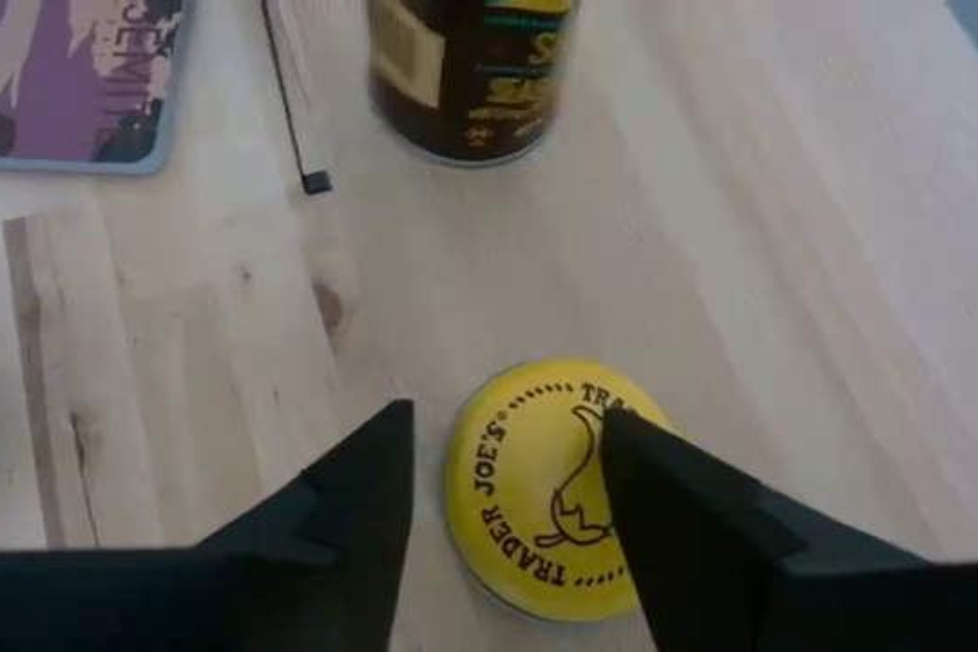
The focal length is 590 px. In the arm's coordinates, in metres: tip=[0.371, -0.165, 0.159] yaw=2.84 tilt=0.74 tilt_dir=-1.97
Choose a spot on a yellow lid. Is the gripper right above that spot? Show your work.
Yellow lid: pixel (549, 504)
Where the gripper would land: (507, 438)
Offset right in the image ≈ 0.008 m
Offset up in the image ≈ -0.013 m
Image right, in the arm's axes = (cos(yaw), sin(yaw)) = (cos(2.84), sin(2.84)) = (-0.955, 0.297)
Image up, in the arm's axes = (-sin(yaw), cos(yaw)) = (-0.297, -0.955)
Move = offset right · image right + offset up · image up = 0.008 · (-0.955, 0.297) + (-0.013) · (-0.297, -0.955) = (-0.004, 0.015) m
Target = tip + move = (0.371, -0.165) + (-0.004, 0.015) = (0.367, -0.150) m
Distance to move = √((-0.004)² + 0.015²) = 0.016 m
Lined up (within 0.02 m)? 0.016 < 0.02, so yes
